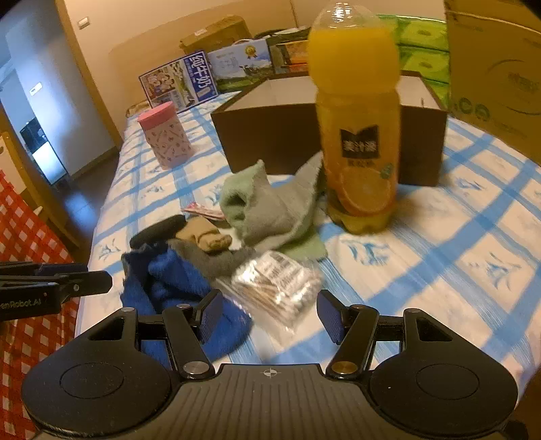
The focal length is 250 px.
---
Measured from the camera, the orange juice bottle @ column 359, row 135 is 8.0 in away.
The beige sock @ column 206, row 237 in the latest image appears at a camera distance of 11.3 in.
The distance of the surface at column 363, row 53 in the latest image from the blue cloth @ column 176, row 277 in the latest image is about 10.7 in.
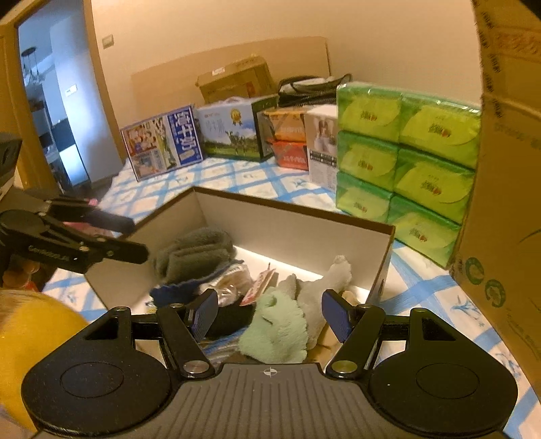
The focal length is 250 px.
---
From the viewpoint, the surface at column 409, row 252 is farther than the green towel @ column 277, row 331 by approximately 5.5 in.
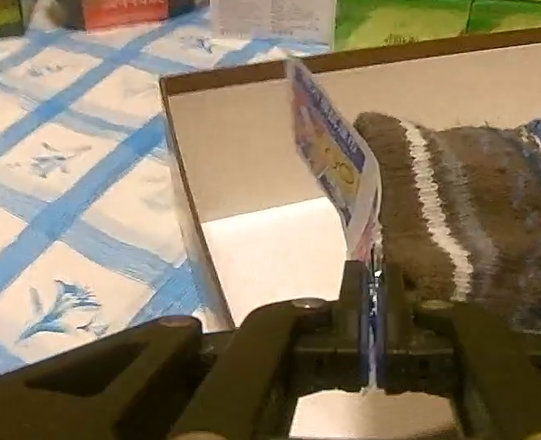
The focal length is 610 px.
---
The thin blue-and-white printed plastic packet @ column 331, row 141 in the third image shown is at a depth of 6.5 in.
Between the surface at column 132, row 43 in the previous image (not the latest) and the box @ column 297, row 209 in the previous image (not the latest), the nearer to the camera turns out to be the box @ column 297, row 209 in the previous image (not the latest).
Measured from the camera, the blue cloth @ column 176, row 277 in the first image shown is 9.6 in away.
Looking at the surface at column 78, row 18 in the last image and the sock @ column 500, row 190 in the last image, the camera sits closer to the sock @ column 500, row 190 in the last image.
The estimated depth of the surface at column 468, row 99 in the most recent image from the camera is 16.3 in.
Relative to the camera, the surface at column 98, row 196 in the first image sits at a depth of 72.2 in.
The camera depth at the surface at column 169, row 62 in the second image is 49.5 in.
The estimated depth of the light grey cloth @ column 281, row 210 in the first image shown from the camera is 11.0 in.
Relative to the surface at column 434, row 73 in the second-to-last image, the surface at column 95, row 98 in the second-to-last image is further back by 54.2 in.
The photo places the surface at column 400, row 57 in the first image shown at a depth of 18.0 in.
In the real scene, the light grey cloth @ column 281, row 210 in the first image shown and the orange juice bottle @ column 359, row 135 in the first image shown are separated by 4.6 in, point to point.
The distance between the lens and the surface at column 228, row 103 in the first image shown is 15.5 in.
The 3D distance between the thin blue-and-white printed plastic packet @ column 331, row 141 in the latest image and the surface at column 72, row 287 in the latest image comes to 10.5 in.
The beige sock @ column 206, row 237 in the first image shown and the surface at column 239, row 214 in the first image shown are 1.9 in apart.
